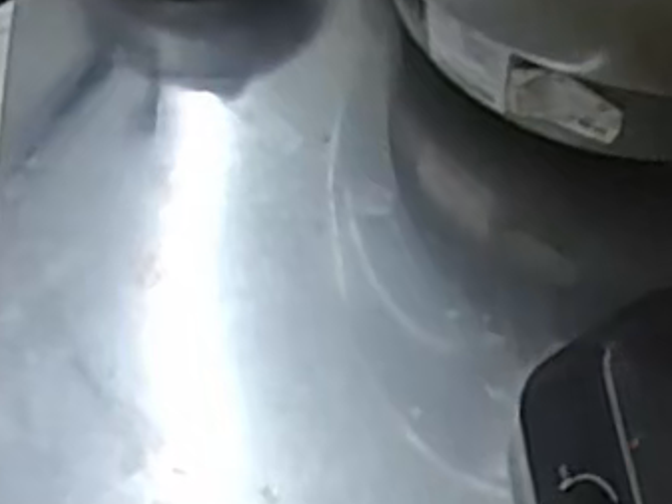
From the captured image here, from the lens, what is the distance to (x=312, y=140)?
2.848 feet

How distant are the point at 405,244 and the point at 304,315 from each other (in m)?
0.085

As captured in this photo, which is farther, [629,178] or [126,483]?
[629,178]

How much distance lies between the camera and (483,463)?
713mm

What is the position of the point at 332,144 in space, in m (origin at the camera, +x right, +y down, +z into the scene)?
(-0.002, -0.076, 0.850)

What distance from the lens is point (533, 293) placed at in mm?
888

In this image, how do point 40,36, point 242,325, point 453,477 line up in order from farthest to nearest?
point 40,36 → point 242,325 → point 453,477

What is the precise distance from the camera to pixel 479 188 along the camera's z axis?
0.876m

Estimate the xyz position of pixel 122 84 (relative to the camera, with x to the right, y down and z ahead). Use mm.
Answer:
(-161, -129, 942)

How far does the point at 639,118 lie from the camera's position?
716 mm

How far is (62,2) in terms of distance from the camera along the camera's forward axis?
3.151 feet

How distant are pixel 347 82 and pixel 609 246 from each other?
0.756 ft

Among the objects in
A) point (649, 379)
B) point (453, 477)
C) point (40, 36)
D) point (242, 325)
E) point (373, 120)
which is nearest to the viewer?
point (649, 379)

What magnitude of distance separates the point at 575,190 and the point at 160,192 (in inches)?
11.41

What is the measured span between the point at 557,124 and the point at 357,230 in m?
0.154

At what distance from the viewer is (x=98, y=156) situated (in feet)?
2.860

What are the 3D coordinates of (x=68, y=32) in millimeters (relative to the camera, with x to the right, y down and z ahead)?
(-208, -173, 971)

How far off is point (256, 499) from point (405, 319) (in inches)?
5.82

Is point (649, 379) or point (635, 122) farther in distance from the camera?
point (635, 122)

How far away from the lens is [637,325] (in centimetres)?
64.5

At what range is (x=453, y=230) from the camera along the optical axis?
0.900m

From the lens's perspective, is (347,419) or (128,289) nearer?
(347,419)

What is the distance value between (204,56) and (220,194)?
182 millimetres
